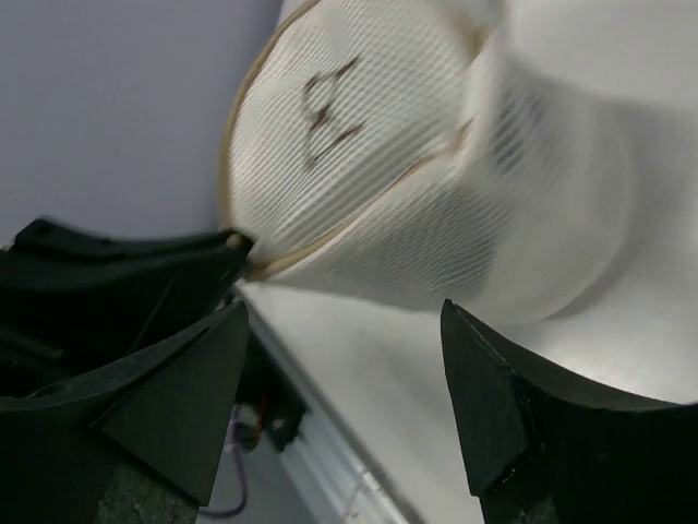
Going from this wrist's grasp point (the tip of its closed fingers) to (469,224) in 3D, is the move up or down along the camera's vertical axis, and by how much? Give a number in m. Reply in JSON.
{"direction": "up", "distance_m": 0.033}

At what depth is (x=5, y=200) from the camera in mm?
558

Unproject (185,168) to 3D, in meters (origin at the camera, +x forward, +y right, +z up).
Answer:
(0.672, -0.271, 0.143)

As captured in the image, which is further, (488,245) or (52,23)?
(52,23)

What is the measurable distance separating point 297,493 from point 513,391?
1.461ft

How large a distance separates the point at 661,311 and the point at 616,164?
0.085m

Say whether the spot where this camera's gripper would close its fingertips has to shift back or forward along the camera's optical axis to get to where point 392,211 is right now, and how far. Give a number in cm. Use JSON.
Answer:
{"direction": "forward", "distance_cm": 2.2}

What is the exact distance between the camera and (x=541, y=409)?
0.065m

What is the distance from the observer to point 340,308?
0.435 m

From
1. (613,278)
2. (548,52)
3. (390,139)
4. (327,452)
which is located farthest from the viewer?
(327,452)

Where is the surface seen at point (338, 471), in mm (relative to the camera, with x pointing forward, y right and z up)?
(405, -18, -200)

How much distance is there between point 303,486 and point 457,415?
385 millimetres

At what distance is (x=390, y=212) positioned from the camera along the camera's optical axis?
6.74 inches

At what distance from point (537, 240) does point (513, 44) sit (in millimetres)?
183

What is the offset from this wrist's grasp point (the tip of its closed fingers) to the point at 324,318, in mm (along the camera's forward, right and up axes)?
(304, -30, -43)

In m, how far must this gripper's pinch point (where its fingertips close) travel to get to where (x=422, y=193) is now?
0.055

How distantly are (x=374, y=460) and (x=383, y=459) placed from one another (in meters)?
0.012

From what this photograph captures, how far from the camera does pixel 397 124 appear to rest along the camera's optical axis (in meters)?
0.169

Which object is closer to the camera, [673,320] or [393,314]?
[673,320]

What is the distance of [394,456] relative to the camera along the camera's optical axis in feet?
1.171

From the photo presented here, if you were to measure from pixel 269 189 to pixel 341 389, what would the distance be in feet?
0.861

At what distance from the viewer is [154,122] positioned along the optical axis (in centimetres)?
62.3

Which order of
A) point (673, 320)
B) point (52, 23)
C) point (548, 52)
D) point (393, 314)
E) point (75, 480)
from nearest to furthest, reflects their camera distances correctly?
point (75, 480)
point (673, 320)
point (548, 52)
point (393, 314)
point (52, 23)

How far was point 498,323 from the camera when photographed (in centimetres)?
27.8

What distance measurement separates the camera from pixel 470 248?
0.194 metres

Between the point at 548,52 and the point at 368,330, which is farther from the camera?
the point at 368,330

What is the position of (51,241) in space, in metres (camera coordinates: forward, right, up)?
(0.223, -0.161, 0.009)
